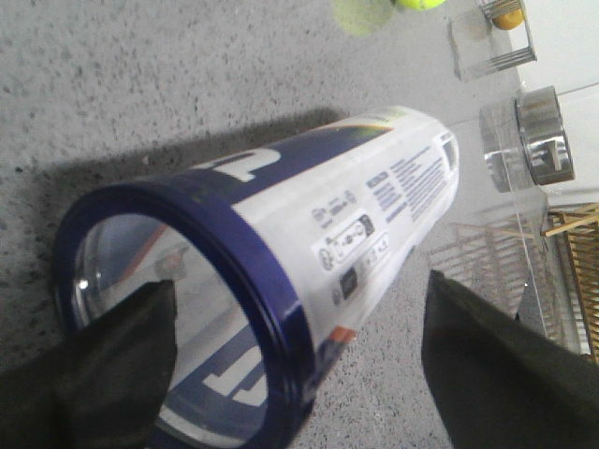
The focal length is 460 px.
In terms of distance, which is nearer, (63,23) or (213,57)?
(63,23)

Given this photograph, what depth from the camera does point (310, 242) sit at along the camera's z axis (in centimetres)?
11.6

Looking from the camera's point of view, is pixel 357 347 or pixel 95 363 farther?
pixel 357 347

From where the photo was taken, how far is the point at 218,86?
21.5 centimetres

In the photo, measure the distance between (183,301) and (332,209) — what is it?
6.8cm

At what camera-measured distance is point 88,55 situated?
161mm

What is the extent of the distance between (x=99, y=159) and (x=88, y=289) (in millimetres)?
46

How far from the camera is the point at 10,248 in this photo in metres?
0.129

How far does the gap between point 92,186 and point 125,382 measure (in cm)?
8.7

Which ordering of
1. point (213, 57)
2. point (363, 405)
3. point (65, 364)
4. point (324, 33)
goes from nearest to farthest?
point (65, 364)
point (213, 57)
point (363, 405)
point (324, 33)

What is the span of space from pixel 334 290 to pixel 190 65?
131mm

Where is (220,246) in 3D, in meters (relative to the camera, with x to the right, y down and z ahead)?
(-0.017, 0.009, 0.095)

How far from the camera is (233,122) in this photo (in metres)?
0.218

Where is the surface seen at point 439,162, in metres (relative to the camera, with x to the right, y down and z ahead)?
(0.067, -0.020, 0.223)

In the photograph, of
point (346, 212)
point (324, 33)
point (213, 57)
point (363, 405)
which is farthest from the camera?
point (324, 33)

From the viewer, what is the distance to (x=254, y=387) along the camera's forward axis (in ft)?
0.475

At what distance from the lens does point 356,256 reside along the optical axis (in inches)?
5.18

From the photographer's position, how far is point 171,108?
0.616 ft

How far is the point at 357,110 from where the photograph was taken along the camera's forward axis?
0.339 m

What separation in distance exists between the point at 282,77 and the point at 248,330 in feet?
0.485

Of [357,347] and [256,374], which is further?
[357,347]

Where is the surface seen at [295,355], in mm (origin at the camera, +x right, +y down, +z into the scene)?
(-1, 32, 98)

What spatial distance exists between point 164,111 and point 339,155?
7.5cm
